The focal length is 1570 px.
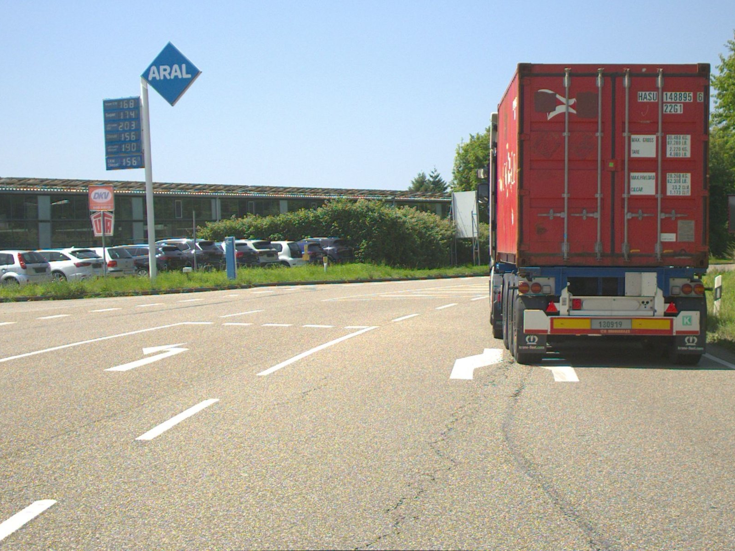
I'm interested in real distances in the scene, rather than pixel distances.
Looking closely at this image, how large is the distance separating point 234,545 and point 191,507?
3.79ft

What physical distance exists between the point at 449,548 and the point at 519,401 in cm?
810

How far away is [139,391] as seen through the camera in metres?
16.3

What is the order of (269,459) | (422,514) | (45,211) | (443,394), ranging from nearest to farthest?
(422,514)
(269,459)
(443,394)
(45,211)

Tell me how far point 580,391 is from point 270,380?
11.5 feet

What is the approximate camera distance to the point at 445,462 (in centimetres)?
1141

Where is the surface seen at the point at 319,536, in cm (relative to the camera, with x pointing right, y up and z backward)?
(-26, -138, -835)

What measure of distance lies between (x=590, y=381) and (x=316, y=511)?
32.8ft

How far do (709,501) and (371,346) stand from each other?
47.2ft

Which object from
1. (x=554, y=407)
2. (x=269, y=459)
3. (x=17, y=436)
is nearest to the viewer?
(x=269, y=459)

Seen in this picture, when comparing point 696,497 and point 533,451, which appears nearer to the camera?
point 696,497

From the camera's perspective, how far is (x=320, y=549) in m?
8.02

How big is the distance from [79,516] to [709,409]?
8156mm

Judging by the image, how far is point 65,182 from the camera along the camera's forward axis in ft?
249

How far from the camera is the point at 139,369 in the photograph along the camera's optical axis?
18845mm

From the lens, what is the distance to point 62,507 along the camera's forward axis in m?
9.14

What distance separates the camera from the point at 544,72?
767 inches

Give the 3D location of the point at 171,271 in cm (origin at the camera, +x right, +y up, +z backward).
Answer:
(-645, 15, -5160)

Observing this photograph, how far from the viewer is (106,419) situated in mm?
13753

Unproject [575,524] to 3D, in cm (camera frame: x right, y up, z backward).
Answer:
(116, -138, -882)

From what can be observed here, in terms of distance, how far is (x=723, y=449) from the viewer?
12.3 metres

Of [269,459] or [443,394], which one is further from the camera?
[443,394]

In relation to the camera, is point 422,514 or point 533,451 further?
point 533,451
